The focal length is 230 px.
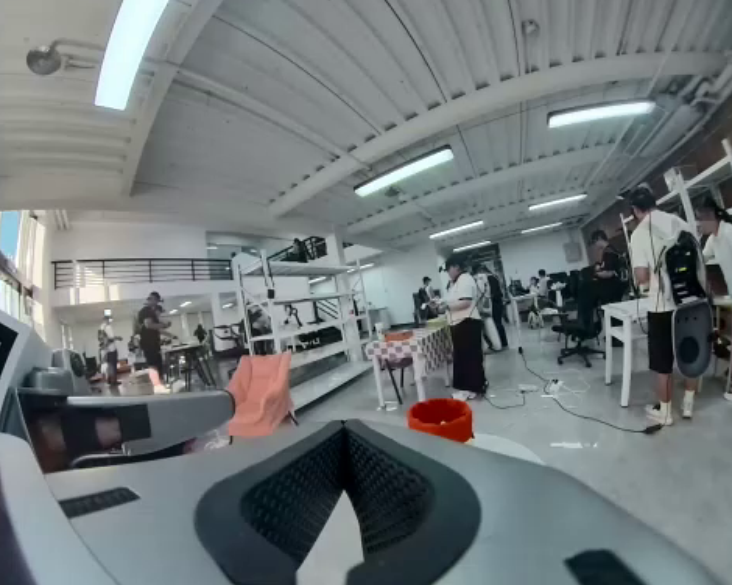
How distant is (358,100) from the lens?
1667 millimetres

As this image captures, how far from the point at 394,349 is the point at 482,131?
2.62 metres

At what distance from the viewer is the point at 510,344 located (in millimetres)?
3748

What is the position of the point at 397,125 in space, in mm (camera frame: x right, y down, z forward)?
(330, -1646, 2044)

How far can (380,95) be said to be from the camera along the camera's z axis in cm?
164.8

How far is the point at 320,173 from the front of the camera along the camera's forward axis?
2.54 meters

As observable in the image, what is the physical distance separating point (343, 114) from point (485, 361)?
11.616ft

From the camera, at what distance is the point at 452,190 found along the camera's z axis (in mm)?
3601

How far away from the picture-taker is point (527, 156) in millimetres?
2783

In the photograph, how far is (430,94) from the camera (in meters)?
1.67

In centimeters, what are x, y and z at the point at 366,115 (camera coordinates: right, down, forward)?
(2.6, -161.5, 187.1)

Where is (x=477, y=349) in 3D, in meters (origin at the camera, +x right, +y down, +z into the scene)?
(1.095, 0.547, 2.154)

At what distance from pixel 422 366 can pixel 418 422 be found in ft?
5.31

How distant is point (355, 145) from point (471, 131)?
1310 millimetres

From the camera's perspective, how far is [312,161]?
2.38 meters

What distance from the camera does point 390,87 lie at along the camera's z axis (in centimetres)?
157.5
